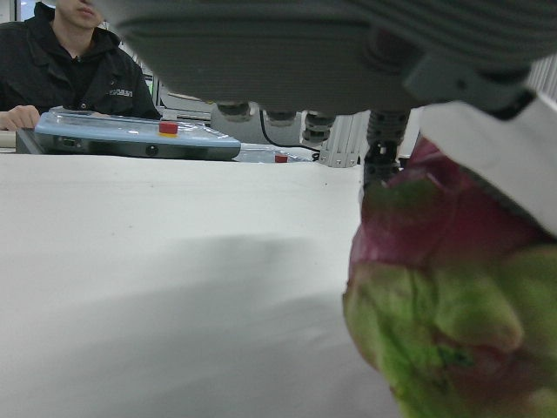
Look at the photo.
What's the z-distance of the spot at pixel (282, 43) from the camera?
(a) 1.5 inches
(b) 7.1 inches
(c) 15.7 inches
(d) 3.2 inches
d
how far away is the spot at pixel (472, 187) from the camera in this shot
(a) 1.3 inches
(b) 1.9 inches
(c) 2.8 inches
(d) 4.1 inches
d
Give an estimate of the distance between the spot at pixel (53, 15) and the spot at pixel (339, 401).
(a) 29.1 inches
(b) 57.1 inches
b
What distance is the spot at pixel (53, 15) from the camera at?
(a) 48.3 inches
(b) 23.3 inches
a
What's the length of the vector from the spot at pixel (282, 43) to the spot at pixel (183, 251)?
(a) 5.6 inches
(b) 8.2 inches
b
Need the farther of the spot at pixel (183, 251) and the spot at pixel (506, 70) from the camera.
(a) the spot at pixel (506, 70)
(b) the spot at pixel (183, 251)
b
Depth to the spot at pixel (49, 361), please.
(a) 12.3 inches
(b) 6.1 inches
b
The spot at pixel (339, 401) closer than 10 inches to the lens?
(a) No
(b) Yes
b
